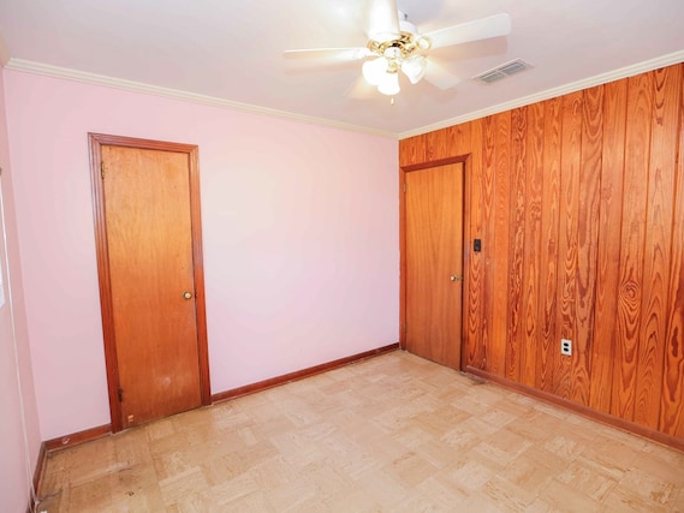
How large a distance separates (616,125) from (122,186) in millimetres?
3375

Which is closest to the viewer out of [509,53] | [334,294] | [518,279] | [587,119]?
[509,53]

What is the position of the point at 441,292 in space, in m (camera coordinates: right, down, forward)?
(1.02, 0.37, 3.55)

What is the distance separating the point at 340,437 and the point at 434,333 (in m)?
1.66

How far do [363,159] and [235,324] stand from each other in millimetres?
2071

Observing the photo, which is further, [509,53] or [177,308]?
[177,308]

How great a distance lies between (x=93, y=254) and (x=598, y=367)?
11.8ft

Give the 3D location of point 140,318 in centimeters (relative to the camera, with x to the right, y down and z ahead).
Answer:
(-145, 45, 248)

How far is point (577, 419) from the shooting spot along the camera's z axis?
2.52 metres

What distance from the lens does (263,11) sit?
5.22 feet

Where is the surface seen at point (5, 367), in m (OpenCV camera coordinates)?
(-1.56, 0.51, 1.61)

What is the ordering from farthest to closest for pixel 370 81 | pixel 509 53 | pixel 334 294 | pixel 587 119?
pixel 334 294
pixel 587 119
pixel 509 53
pixel 370 81

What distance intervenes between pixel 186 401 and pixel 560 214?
322 cm

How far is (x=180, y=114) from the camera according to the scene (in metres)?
2.55

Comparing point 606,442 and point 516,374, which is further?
point 516,374

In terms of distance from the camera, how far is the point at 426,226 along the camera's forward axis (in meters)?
3.65

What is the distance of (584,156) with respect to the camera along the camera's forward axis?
98.0 inches

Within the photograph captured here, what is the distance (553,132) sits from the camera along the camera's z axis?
8.65 ft

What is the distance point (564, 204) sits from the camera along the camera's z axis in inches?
103

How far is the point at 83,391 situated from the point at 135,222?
1172 millimetres

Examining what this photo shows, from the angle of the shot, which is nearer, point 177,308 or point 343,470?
point 343,470

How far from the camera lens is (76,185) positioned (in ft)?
7.28

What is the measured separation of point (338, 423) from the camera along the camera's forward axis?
2545 millimetres
